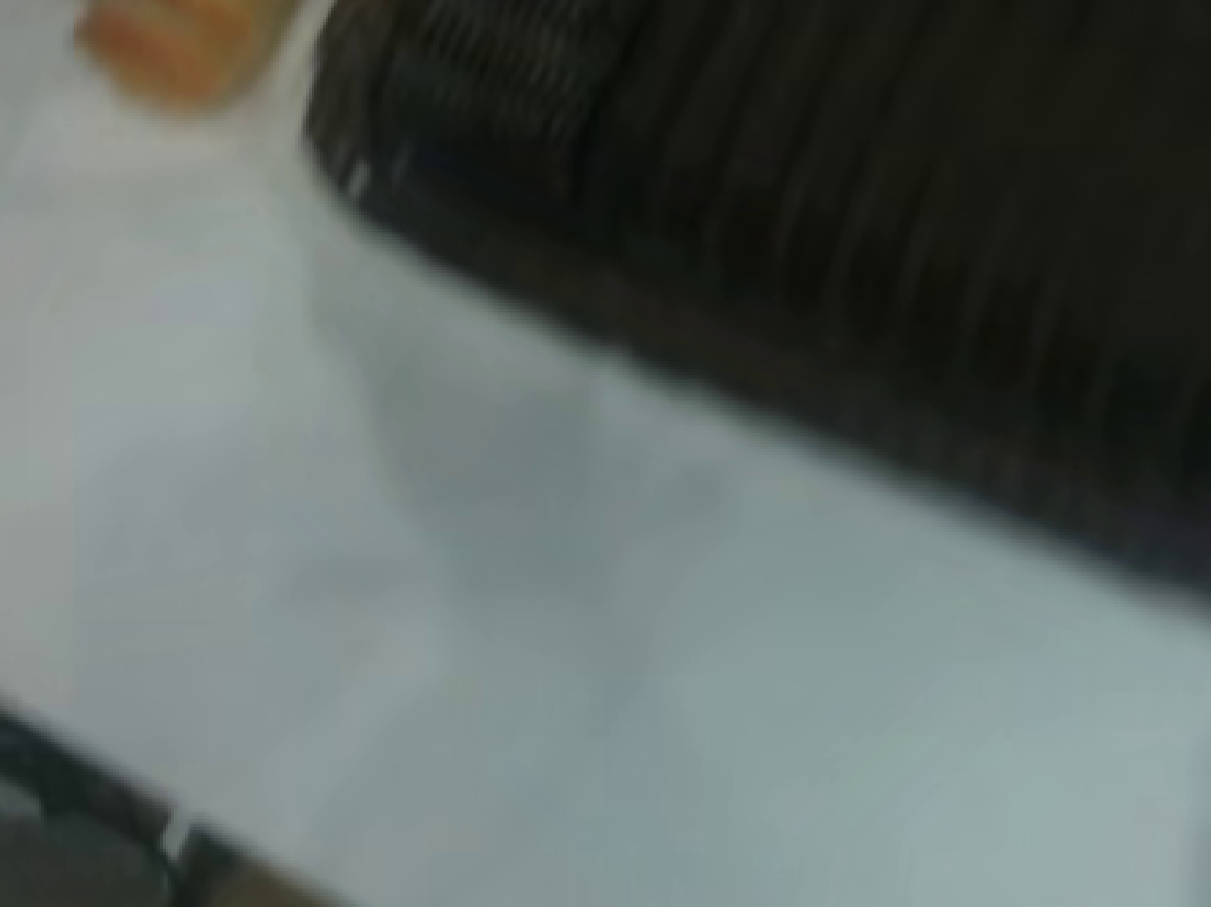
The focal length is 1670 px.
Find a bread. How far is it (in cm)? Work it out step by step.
Position in the image: (175, 26)
Opposite edges: (78, 41), (279, 41)
Apparent span = 279 - 78 = 201 px
Actual span: about 6.4 cm
Distance = focal length * actual span / apparent span = 1670 * 6.4 / 201 = 53.2 cm
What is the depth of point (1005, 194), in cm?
49.0
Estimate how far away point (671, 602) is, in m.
0.52
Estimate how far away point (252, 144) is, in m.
0.57
